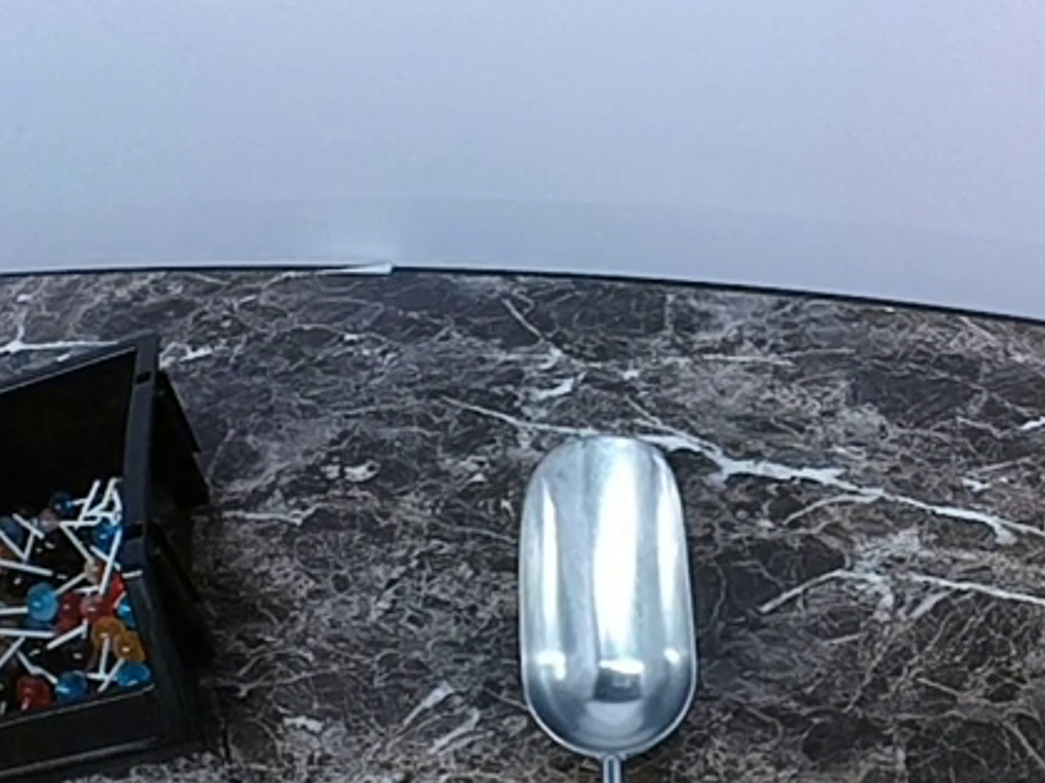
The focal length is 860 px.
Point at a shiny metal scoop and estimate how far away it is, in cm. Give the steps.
Location: (604, 562)
Edges: (526, 701), (693, 692)
Size in pixels = √((693 − 526)² + (701 − 692)²) = 167 px
Real size ≈ 5.4 cm
Depth = focal length × real size / size in pixels = 860 × 5.4 / 167 = 27.8 cm
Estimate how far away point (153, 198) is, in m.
0.52
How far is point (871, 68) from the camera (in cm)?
41.5
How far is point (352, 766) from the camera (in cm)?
28.5
